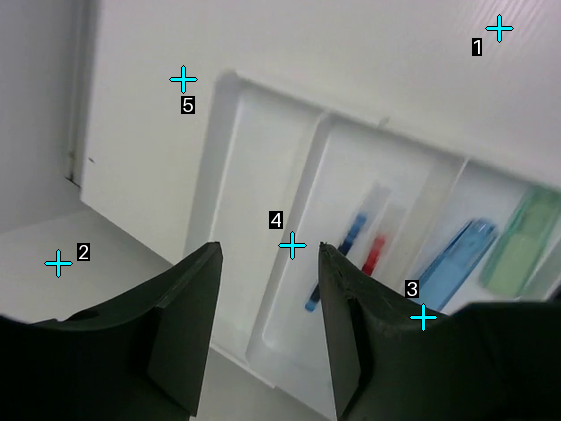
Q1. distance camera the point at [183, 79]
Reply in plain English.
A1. It's roughly 34.1 cm from the lens.

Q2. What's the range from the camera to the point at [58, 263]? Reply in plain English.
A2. It's 45.2 cm away.

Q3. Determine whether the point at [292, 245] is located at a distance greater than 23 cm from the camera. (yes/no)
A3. Yes

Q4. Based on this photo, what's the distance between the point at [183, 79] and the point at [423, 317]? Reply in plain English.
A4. That's roughly 33.3 cm.

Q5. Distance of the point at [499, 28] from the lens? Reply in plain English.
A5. 22.1 cm.

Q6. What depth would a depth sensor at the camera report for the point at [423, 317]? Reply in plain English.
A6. Looks like 7.1 cm.

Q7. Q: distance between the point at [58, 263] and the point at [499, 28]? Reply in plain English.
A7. Roughly 52.2 cm.

